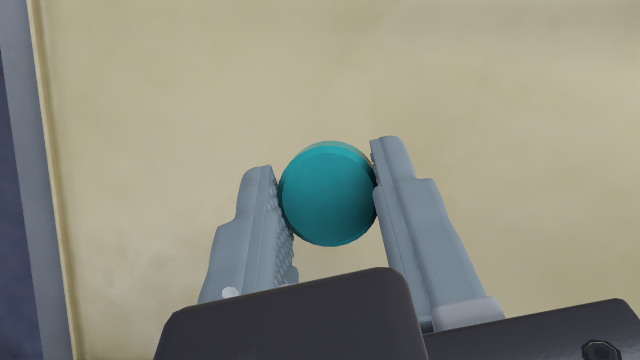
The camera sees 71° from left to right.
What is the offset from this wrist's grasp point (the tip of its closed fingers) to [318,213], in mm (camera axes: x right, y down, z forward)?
(-4, 9, -11)

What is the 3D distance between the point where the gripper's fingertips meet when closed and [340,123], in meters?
0.16

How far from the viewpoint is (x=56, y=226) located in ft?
1.09

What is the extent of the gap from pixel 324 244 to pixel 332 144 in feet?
0.11

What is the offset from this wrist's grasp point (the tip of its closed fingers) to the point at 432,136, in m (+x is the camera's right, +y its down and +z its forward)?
(0.073, -0.031, 0.150)

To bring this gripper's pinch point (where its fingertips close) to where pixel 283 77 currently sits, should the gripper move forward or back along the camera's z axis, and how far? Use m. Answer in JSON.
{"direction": "forward", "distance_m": 0.150}

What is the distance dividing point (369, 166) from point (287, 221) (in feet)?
0.11

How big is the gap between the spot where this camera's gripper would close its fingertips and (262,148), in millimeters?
168

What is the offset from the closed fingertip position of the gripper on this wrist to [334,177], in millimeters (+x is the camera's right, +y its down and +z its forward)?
(1, -3, -14)

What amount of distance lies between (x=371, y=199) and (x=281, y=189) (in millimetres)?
29

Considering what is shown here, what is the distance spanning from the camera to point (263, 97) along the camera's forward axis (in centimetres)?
31.2

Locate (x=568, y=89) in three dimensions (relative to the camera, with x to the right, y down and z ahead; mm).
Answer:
(162, -59, 295)

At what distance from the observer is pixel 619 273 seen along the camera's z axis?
0.32 meters

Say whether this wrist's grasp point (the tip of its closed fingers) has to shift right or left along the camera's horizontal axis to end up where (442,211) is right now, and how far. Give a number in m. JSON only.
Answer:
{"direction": "right", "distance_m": 0.027}

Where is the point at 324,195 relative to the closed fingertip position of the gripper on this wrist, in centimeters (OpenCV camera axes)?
(-0.2, 0.3, -1.3)

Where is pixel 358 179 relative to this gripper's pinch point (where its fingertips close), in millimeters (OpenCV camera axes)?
(9, -2, -15)

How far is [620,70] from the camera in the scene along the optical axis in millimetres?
290

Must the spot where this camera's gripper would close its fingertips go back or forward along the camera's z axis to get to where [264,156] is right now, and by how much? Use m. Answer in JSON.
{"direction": "forward", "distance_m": 0.162}

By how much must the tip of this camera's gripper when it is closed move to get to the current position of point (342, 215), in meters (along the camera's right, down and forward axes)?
(0.004, 0.010, -0.012)

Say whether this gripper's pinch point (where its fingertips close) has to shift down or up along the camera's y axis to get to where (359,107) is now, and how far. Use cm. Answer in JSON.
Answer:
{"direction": "up", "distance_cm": 5.1}
